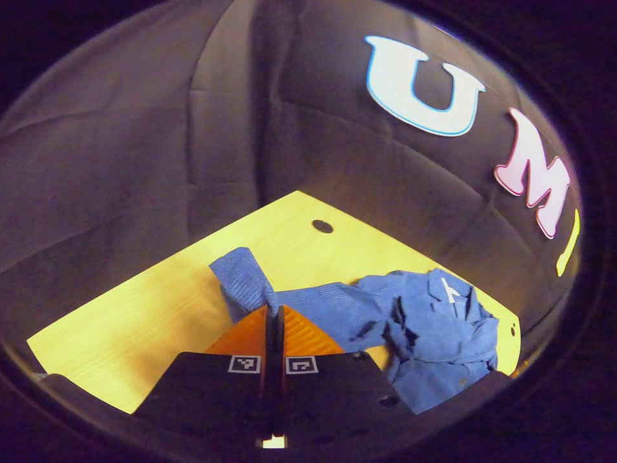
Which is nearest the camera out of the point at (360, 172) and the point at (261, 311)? The point at (261, 311).
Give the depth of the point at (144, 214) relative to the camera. ~46.0 cm.
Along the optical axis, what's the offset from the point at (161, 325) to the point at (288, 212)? ~33.8 cm.
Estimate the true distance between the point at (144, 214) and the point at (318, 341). ~61.6 cm.
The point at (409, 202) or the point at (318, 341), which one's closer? The point at (318, 341).
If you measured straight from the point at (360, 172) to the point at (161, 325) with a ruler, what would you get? ~55.8 cm.
